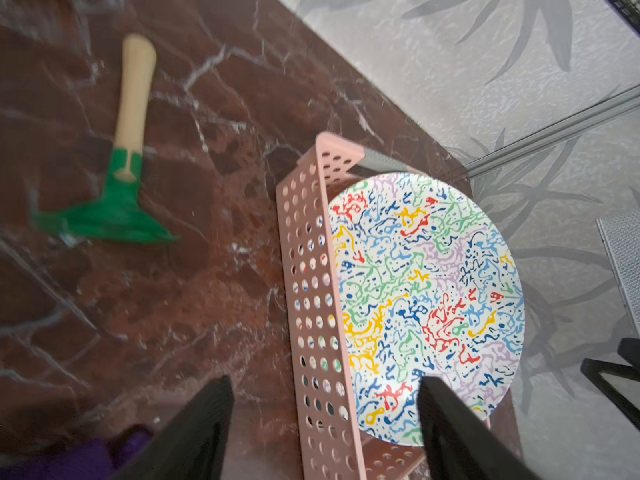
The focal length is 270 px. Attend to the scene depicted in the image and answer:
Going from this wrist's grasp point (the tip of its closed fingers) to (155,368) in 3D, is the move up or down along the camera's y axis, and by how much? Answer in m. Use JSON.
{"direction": "down", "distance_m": 0.032}

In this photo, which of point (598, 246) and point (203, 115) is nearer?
point (203, 115)

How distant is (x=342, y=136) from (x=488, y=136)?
49.4 centimetres

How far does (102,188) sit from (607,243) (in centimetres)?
70.3

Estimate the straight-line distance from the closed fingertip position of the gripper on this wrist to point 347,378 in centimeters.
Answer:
9.9

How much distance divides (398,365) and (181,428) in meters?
0.237

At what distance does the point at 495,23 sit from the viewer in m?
0.435

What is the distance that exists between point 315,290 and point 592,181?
717mm

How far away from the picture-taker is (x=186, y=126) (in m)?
0.239

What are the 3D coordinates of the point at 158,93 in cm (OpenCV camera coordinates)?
(-13.7, -11.7, 23.0)

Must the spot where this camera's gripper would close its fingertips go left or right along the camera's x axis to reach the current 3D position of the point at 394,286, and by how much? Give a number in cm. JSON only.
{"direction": "right", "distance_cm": 7.7}

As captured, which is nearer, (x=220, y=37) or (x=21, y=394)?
(x=21, y=394)

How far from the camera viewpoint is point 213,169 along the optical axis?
0.245m

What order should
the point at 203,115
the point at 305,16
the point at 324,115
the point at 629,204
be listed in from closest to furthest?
the point at 203,115
the point at 324,115
the point at 305,16
the point at 629,204

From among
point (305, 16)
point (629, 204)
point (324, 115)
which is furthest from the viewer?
point (629, 204)

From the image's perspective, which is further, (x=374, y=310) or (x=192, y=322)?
(x=374, y=310)

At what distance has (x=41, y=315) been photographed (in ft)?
0.513

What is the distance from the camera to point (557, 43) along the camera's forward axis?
463 millimetres

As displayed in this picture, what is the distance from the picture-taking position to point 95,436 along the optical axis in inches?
6.26

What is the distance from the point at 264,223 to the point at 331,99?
0.227 metres

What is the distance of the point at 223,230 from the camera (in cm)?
23.7

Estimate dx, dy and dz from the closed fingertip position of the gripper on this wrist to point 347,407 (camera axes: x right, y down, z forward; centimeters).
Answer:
(1.7, 5.8, 9.0)

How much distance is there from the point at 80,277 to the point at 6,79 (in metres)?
0.125

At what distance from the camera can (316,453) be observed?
8.43 inches

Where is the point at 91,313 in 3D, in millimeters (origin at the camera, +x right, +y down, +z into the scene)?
(-143, 43, 170)

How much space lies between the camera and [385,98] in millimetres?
503

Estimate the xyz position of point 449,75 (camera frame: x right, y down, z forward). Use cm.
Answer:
(25.2, -30.0, 51.8)
